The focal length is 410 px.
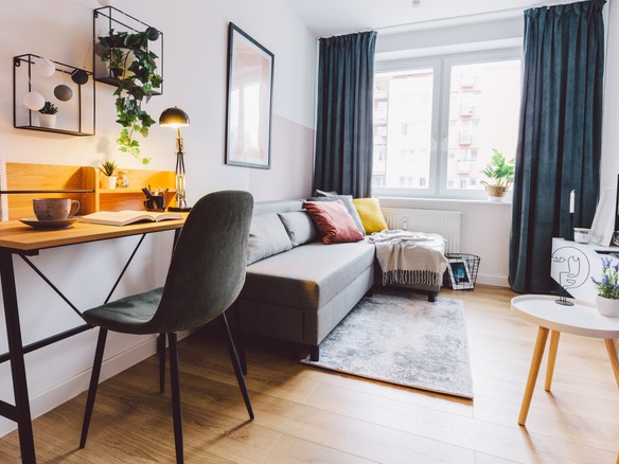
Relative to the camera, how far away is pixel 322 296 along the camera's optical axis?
7.00 ft

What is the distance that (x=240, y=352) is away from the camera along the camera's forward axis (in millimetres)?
2142

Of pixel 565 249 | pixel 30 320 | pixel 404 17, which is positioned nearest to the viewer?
pixel 30 320

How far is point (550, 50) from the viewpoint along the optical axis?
3596mm

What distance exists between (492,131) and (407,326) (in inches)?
95.6

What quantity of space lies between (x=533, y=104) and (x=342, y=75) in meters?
1.82

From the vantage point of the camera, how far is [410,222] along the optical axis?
13.8 ft

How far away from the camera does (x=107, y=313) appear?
1.39 metres

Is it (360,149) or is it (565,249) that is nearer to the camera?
(565,249)

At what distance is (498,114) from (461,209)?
3.27ft

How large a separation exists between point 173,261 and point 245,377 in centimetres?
100

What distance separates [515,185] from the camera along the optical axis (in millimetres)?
3778

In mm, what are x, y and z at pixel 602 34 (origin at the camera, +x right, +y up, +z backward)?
(2406, 1626, -3450)

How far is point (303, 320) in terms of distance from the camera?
6.98 ft

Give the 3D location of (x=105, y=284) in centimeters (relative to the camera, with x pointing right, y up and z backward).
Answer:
(-98, -25, -192)

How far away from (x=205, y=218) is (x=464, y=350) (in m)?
1.84

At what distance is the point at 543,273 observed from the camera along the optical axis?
369 cm

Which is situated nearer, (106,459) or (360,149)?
(106,459)

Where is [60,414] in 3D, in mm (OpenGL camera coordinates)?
(-1020, -750, -1635)

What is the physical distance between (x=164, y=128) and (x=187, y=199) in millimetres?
430

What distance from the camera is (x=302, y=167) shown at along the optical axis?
14.0 feet

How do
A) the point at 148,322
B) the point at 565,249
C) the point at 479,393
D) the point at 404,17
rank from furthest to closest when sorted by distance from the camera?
the point at 404,17
the point at 565,249
the point at 479,393
the point at 148,322

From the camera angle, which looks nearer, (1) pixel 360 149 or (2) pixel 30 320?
(2) pixel 30 320
